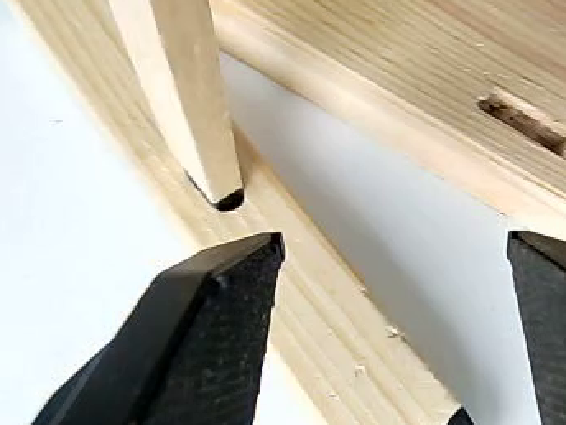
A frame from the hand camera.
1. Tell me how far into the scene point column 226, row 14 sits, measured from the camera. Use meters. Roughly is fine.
0.20 meters
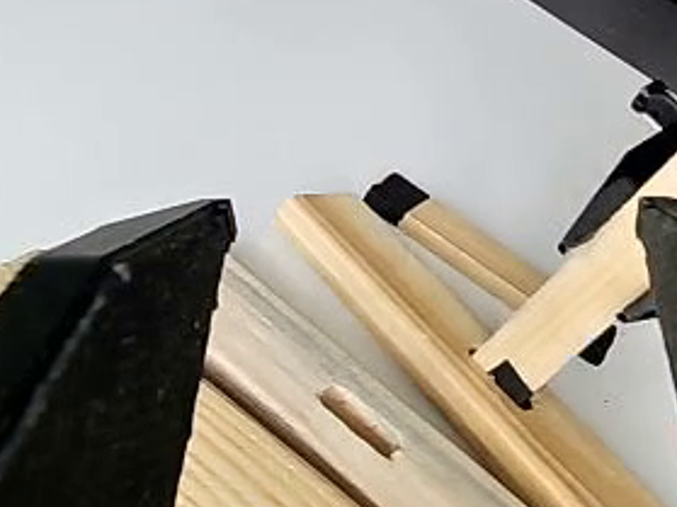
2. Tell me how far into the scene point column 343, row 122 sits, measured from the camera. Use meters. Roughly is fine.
0.40 meters
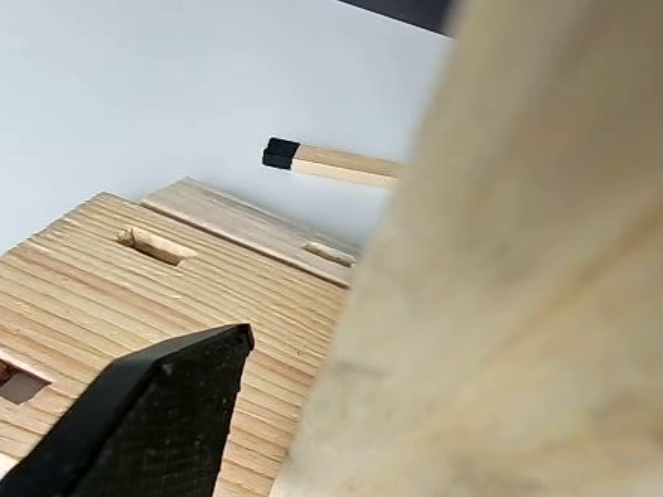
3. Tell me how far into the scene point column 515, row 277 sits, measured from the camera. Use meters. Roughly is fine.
0.05 meters
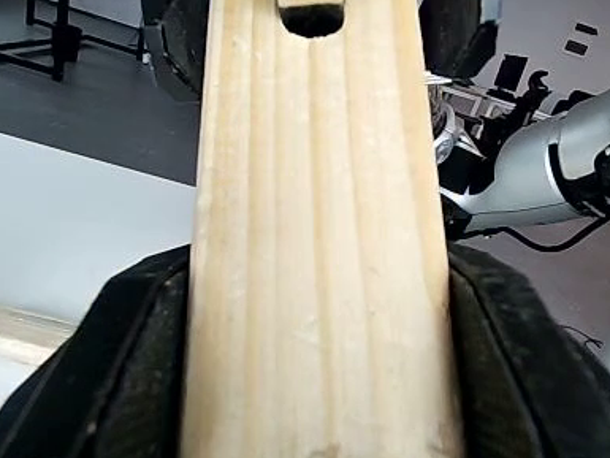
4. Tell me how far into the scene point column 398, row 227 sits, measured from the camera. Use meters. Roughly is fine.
0.08 meters
